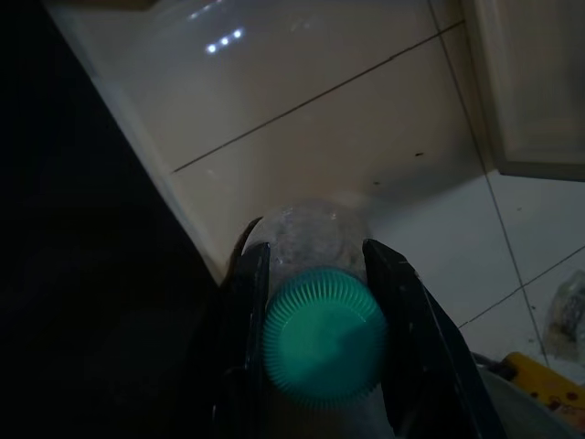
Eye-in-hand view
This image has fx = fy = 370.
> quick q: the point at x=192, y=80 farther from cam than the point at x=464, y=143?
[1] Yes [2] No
[2]
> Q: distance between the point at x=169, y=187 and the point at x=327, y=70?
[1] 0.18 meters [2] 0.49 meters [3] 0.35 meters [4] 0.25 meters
[3]
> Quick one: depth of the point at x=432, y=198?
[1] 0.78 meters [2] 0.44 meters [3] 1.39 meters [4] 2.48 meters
[1]
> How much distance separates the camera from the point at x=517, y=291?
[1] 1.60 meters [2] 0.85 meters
[2]
